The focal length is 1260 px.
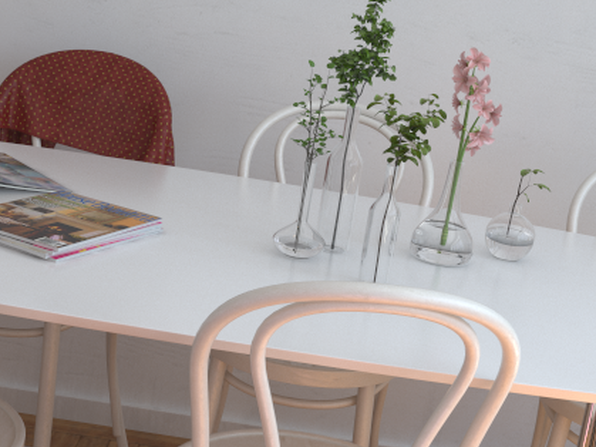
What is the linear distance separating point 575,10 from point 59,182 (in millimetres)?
1281

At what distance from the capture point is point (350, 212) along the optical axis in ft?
6.56

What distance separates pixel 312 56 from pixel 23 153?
2.57ft

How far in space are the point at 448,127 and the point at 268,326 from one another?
1.58 meters

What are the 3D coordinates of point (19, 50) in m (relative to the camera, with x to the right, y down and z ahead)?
(-0.64, -0.39, 2.90)

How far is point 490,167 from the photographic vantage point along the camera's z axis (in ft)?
9.57

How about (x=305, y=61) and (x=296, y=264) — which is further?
(x=305, y=61)

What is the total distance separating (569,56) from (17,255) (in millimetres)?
1542

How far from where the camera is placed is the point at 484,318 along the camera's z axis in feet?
4.63

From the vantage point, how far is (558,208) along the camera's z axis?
2935 mm

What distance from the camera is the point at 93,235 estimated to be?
183 cm

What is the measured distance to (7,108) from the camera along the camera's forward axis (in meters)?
2.71

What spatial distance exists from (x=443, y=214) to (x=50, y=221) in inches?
24.6

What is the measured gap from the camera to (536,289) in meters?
1.99

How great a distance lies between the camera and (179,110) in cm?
292

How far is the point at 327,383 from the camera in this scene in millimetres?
2233

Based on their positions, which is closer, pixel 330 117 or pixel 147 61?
pixel 330 117

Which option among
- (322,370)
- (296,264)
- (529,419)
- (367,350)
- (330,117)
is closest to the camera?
(367,350)

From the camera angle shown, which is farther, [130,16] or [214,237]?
[130,16]

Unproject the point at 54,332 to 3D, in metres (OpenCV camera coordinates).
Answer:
(-0.46, 0.21, 2.41)

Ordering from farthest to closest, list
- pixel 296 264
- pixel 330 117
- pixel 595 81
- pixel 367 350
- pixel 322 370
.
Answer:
pixel 595 81
pixel 330 117
pixel 322 370
pixel 296 264
pixel 367 350

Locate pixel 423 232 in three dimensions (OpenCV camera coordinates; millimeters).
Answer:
(204, 15, 2045)

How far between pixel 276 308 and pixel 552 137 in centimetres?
138
